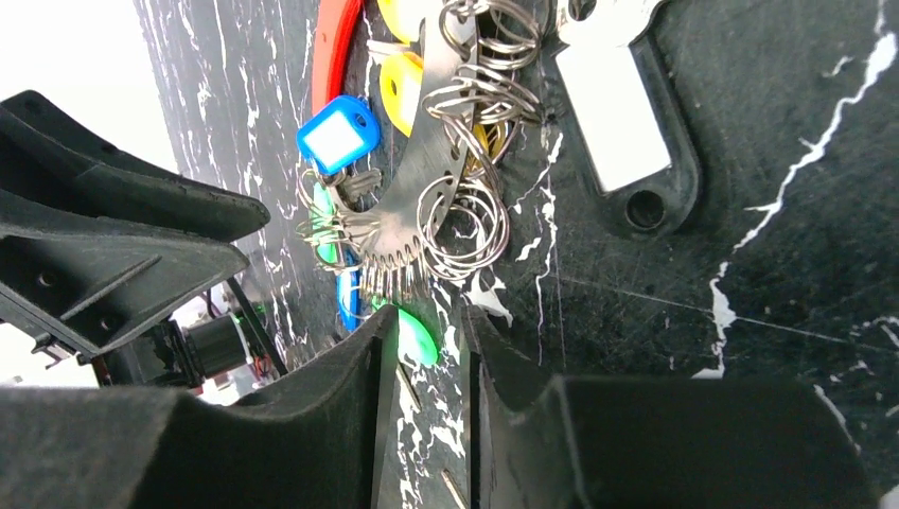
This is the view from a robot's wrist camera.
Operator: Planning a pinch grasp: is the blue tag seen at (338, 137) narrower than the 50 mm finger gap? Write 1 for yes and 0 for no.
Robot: 1
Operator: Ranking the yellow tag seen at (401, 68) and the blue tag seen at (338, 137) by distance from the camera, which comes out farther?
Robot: Looks like the blue tag.
